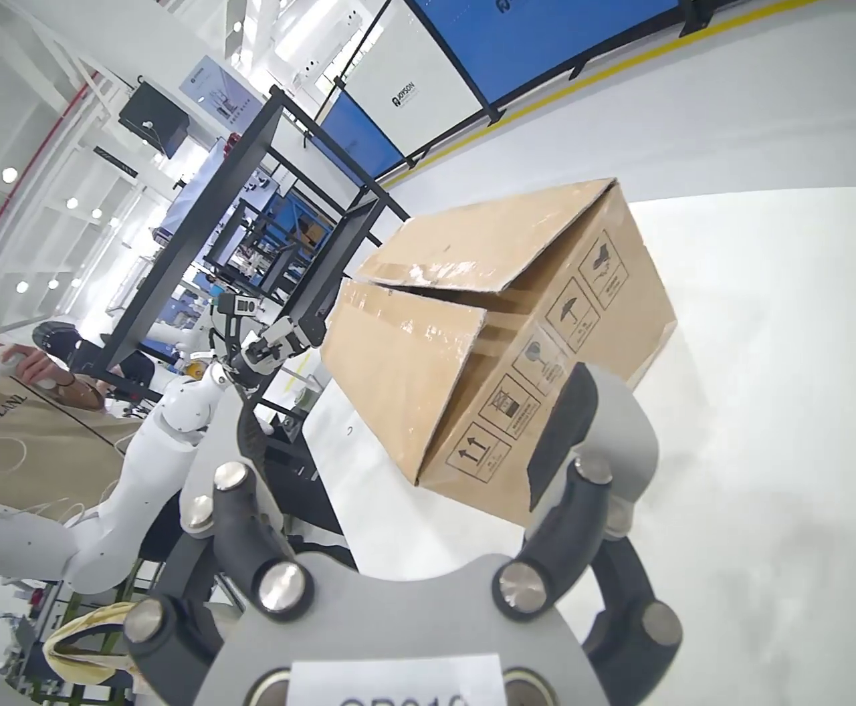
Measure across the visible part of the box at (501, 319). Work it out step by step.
Actual span: about 24.3 cm
Endpoints: (392, 459), (612, 179)
Span in pixels = sqrt((612 - 392)^2 + (459 - 179)^2) = 356 px
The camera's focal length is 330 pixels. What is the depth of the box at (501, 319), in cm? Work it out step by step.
Distance = focal length * actual span / span in pixels = 330 * 24.3 / 356 = 22.5 cm
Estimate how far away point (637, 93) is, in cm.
156.7
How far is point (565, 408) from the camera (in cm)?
9.3
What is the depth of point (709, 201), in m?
0.315
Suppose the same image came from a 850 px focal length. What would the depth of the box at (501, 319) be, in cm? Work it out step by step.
Distance = focal length * actual span / span in pixels = 850 * 24.3 / 356 = 58.0 cm
